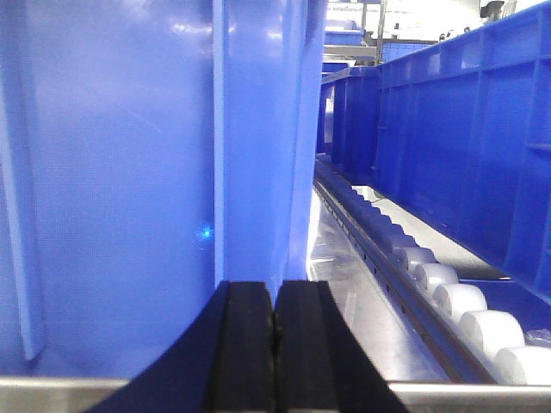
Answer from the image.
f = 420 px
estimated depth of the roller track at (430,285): 13 inches.
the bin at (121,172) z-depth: 7 inches.
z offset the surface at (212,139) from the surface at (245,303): 3 inches.
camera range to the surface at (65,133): 7 inches.
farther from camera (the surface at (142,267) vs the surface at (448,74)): The surface at (448,74).
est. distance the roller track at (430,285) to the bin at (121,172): 10 inches.
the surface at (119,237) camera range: 7 inches.
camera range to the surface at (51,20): 6 inches.
